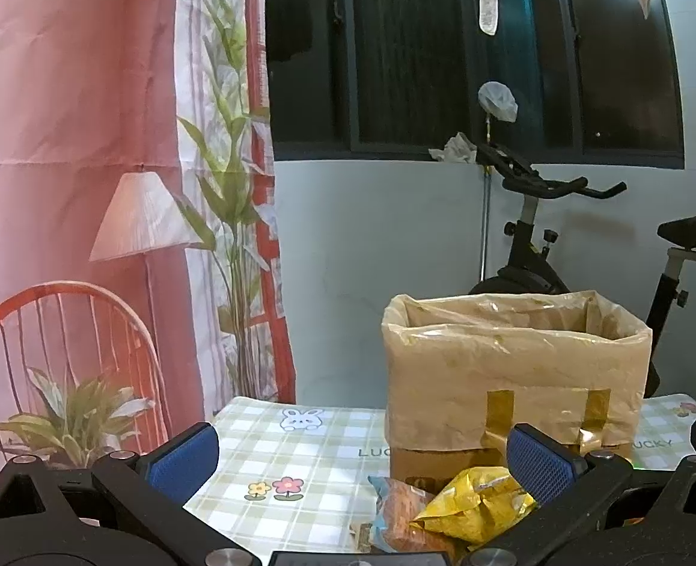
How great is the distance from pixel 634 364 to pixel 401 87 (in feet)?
5.664

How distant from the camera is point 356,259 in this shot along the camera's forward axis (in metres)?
1.567

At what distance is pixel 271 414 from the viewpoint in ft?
2.485

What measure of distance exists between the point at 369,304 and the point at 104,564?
1574 mm

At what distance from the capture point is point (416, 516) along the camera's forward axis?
0.384m

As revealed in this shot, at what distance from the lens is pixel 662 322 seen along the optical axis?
1130 mm

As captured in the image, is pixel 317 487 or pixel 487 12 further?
pixel 487 12

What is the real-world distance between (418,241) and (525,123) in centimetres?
81.4

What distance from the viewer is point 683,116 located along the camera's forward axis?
3.810 feet

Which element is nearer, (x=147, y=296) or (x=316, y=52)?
(x=147, y=296)

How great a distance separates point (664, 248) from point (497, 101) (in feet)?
3.143

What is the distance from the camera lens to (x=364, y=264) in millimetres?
1590

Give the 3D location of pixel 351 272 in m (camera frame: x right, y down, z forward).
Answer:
(0.011, -0.035, 1.558)

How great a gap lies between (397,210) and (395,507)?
136.3 cm

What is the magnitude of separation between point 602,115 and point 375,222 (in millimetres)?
1044

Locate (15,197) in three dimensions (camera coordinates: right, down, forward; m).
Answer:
(-0.357, -0.100, 0.383)

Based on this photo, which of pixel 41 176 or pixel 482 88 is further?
pixel 482 88

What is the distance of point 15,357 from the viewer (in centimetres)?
38.2

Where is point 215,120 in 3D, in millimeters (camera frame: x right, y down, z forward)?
(-252, -312, 797)

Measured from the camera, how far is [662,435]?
55.9cm

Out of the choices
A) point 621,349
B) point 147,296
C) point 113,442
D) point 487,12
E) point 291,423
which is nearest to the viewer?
point 621,349

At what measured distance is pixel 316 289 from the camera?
147.7cm

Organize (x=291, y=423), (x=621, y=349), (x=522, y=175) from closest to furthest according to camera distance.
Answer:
(x=621, y=349), (x=291, y=423), (x=522, y=175)
